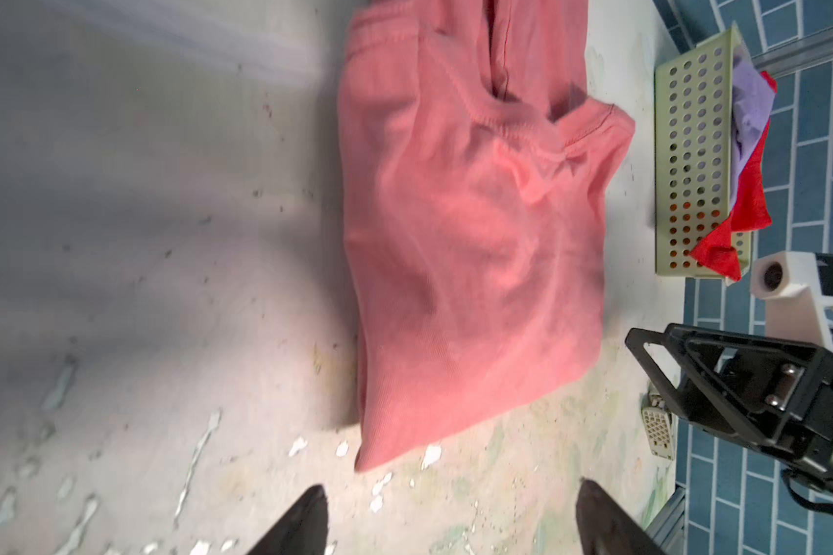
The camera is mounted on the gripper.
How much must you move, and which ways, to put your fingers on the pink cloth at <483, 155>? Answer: 2.0 cm right; 7.4 cm up; 13.0 cm forward.
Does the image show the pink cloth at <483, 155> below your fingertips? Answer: No.
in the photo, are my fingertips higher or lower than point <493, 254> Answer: Lower.
